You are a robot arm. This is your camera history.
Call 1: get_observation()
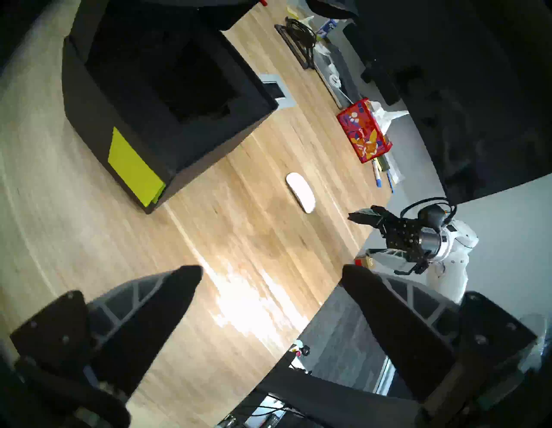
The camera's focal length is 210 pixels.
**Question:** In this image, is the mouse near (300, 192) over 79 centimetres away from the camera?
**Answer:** No

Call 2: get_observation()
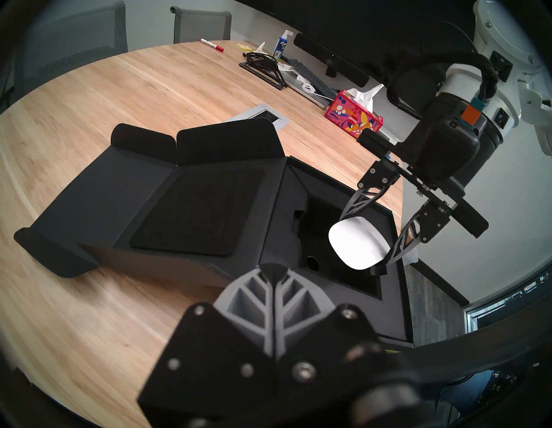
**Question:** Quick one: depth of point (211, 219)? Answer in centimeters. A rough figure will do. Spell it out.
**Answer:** Twenty-five centimetres

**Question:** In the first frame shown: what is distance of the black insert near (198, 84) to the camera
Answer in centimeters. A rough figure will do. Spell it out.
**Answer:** Twenty-five centimetres

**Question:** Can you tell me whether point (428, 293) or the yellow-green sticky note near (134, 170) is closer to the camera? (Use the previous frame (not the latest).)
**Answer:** Point (428, 293)

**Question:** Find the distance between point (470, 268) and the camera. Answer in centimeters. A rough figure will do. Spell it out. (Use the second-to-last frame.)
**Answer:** One hundred sixteen centimetres

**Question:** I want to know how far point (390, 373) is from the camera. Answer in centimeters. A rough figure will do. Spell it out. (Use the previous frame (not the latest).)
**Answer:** One hundred ninety centimetres

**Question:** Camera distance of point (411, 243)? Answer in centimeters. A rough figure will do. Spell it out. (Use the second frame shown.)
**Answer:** Nineteen centimetres

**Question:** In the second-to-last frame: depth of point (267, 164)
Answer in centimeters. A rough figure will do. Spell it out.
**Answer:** Fifty centimetres

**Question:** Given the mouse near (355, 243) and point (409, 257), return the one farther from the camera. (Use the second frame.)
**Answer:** Point (409, 257)

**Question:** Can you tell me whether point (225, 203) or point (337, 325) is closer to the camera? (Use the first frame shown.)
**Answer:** Point (225, 203)

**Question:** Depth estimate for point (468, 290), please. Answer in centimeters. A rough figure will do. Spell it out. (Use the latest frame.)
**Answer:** One hundred sixty-six centimetres

